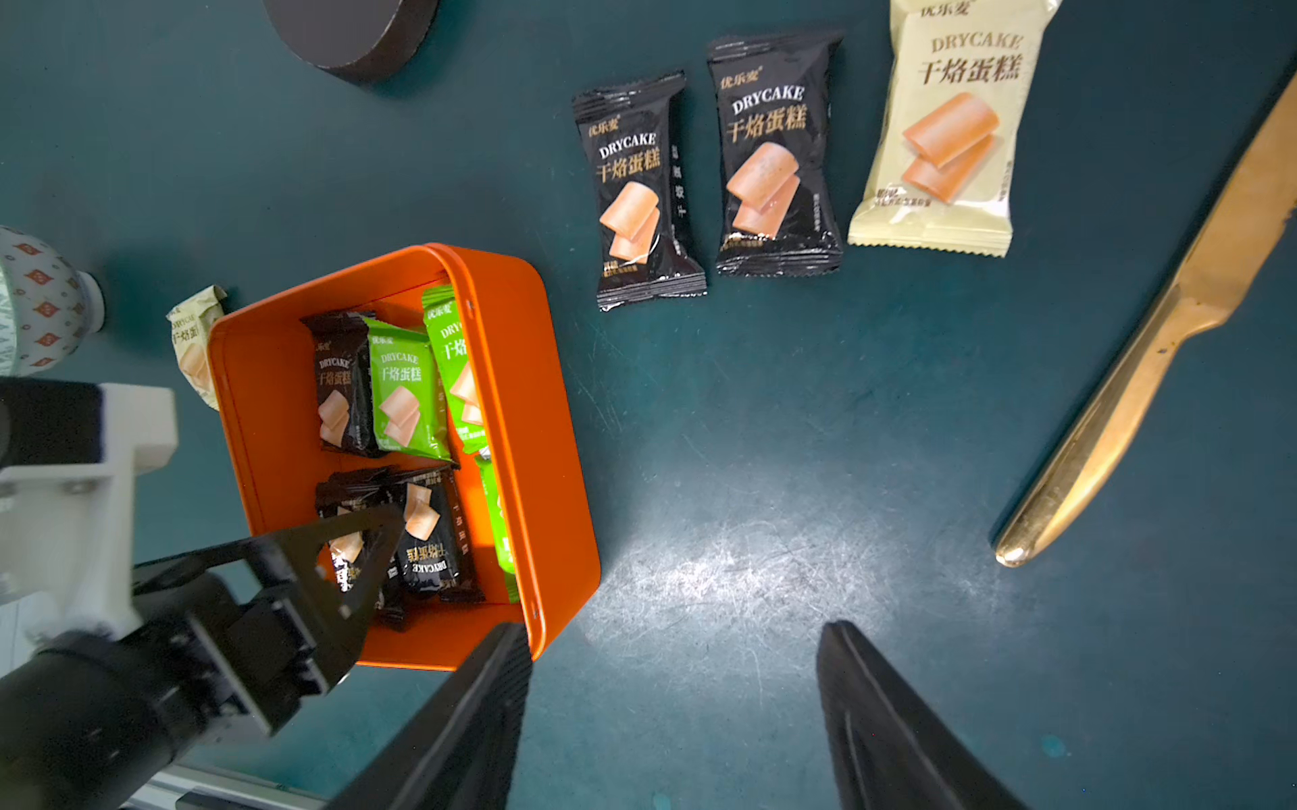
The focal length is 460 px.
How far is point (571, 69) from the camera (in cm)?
22.3
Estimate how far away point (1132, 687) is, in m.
0.175
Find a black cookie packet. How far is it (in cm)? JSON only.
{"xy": [628, 113], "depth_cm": 20.0}
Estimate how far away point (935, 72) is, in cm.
16.1
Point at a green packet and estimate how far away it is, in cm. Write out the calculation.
Position in the image: (402, 369)
Endpoints: (402, 329), (414, 454)
Span in pixels = sqrt((414 - 402)**2 + (454 - 329)**2) = 126 px
True span ~ 6.8 cm
Depth = focal length * true span / span in pixels = 460 * 6.8 / 126 = 24.8 cm
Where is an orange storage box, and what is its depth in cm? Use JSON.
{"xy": [259, 349], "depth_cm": 27.3}
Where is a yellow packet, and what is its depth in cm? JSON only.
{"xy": [966, 46], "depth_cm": 15.6}
